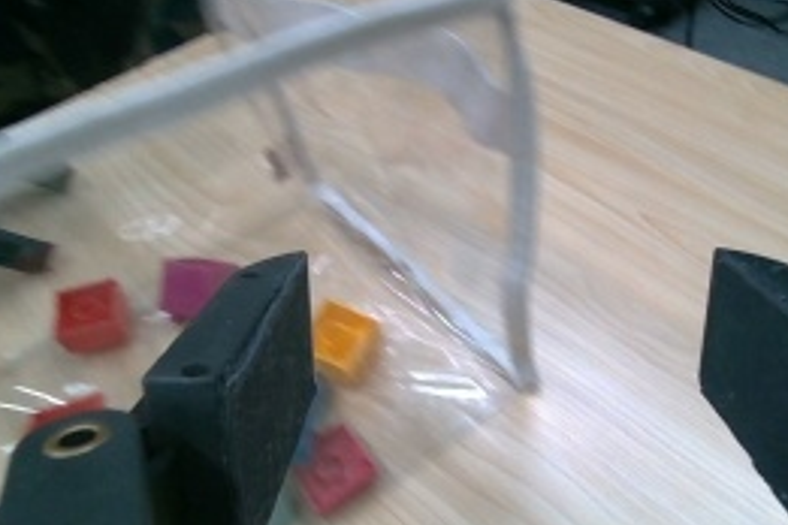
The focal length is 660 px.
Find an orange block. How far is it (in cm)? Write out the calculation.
Location: (348, 330)
Endpoints: (328, 375), (356, 311)
Apparent size = sqrt((356 - 328)^2 + (375 - 311)^2) = 70 px
True size: about 3.6 cm
Distance from the camera = focal length * true size / apparent size = 660 * 3.6 / 70 = 33.9 cm
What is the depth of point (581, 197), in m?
0.41
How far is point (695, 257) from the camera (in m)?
0.37
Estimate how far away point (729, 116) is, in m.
0.46
